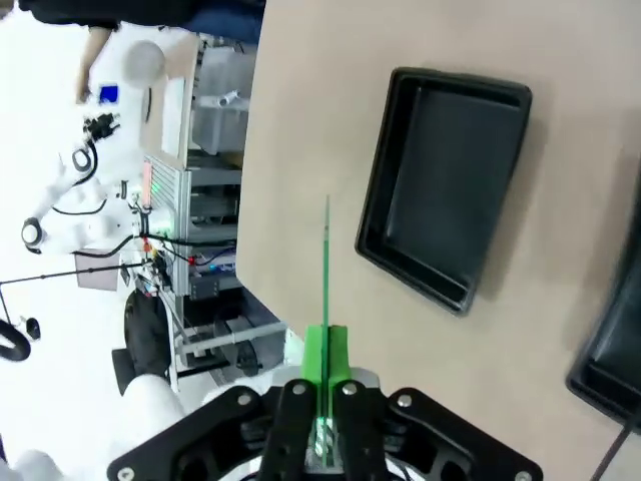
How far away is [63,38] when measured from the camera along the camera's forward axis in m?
1.904

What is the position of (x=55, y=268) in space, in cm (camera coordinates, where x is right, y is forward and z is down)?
(-216.3, 236.8, 15.2)

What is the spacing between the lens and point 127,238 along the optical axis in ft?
4.800

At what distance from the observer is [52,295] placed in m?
2.211

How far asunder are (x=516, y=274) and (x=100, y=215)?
5.145ft

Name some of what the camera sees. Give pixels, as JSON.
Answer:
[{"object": "BCB", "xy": [326, 256]}]

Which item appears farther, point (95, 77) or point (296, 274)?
point (95, 77)

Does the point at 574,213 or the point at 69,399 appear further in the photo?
the point at 69,399

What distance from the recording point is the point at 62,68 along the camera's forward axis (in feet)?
6.579

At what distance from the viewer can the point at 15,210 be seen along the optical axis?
80.75 inches

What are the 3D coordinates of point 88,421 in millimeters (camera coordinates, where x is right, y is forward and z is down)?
(-2055, 2450, 1525)

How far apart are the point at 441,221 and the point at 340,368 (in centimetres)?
23.1

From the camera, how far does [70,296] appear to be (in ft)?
7.545

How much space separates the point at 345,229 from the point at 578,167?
0.270 meters

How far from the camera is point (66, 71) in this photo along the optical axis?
6.694 feet

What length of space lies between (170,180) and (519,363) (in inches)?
63.46

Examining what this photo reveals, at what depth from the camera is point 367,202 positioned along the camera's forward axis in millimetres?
351

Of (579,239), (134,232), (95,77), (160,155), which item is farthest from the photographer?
(95,77)
